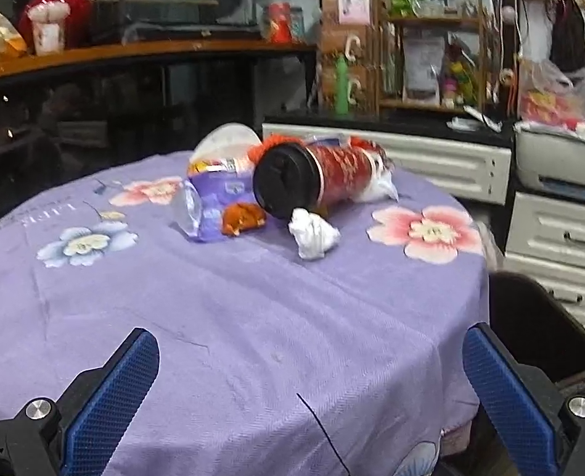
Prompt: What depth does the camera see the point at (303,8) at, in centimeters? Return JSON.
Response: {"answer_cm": 137.8}

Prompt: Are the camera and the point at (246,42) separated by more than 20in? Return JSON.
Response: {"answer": true}

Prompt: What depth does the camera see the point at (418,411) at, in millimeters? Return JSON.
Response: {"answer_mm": 258}

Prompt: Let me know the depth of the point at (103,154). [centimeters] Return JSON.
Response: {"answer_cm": 186.8}

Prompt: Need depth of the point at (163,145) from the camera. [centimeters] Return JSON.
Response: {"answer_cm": 178.6}

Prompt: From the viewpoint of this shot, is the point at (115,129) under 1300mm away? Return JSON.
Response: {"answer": false}

